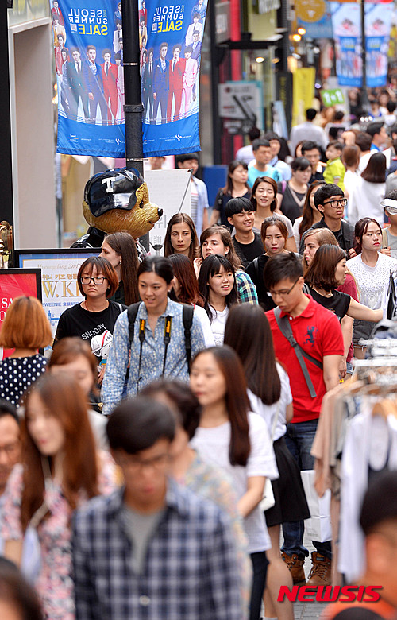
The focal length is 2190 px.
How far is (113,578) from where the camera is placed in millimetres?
6656

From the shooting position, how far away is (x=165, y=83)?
56.9ft

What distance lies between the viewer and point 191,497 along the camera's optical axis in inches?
266

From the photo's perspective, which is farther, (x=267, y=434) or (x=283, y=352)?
(x=283, y=352)

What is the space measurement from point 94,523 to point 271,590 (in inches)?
165

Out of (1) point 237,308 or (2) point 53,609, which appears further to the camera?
(1) point 237,308

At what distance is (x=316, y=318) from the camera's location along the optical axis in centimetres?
1234

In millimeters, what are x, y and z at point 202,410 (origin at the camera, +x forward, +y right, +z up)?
(9187, 18, -422)

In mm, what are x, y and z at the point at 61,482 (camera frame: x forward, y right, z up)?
(7812, -489, -614)

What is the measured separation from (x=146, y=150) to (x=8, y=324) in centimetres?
653

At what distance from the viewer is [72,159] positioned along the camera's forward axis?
31.9 metres

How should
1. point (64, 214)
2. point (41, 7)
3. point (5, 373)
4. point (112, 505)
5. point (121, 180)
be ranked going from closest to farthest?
point (112, 505)
point (5, 373)
point (121, 180)
point (41, 7)
point (64, 214)

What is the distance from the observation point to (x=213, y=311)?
47.9 feet

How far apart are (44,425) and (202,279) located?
6879 millimetres

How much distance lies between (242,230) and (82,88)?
2.10 metres

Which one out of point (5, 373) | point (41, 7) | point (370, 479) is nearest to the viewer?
point (370, 479)

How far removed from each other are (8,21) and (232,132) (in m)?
23.5

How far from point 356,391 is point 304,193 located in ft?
53.6

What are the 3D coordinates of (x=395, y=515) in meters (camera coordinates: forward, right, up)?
(5.77, 0.52, -0.54)

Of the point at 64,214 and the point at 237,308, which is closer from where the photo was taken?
the point at 237,308

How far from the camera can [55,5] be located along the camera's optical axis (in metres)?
17.3

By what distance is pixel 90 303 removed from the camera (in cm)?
1425

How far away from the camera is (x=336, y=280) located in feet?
46.9
